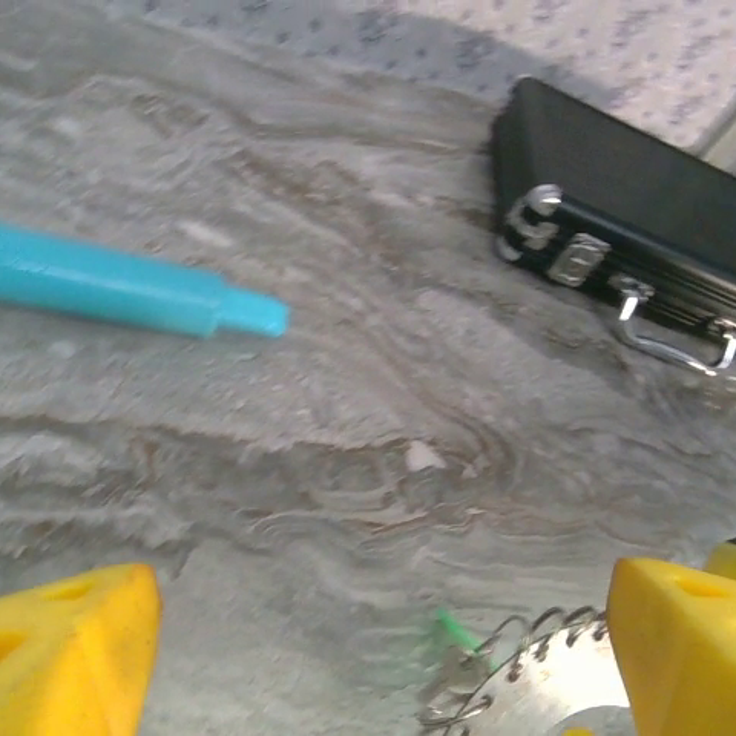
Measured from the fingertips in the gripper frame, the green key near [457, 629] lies 34mm to the right, 143mm down and 118mm forward.
